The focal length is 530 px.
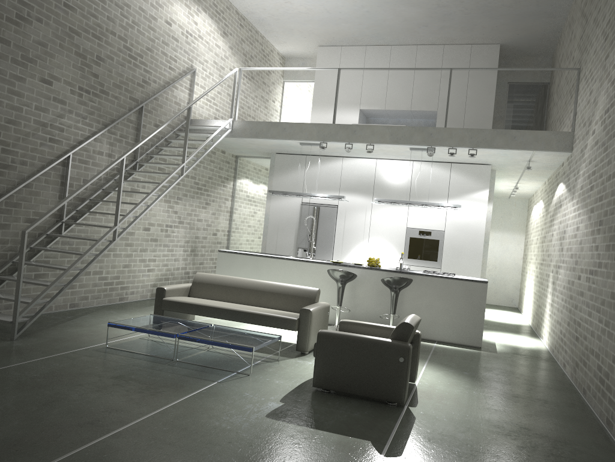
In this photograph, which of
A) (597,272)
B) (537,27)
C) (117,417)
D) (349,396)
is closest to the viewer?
(117,417)

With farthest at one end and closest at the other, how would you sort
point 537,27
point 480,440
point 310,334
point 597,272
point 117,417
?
point 537,27 → point 310,334 → point 597,272 → point 480,440 → point 117,417

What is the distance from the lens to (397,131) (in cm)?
866

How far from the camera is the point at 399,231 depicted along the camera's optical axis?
33.1 ft

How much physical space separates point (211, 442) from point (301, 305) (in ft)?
11.4

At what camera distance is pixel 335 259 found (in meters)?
10.4

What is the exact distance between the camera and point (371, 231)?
10.2 metres

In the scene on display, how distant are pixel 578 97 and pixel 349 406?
6.05 metres

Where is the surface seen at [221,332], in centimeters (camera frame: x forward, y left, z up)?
(565, 91, -107)

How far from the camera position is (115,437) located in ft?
10.9

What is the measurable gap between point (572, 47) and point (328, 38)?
5.46 metres

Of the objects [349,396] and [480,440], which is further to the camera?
[349,396]

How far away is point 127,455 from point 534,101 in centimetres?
1188

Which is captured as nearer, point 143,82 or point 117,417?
point 117,417

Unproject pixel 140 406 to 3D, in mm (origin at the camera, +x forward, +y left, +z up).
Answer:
(3909, 1223, -1285)

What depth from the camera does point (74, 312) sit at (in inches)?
288

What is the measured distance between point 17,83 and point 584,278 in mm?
6958

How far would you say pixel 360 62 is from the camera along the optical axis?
12.6 meters

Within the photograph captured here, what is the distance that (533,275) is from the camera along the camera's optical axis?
38.1 ft

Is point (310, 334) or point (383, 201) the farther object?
point (383, 201)

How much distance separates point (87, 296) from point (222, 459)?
17.6 ft

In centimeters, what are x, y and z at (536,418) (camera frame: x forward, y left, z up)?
(460, -198, -162)

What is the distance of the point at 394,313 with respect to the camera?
7683 mm
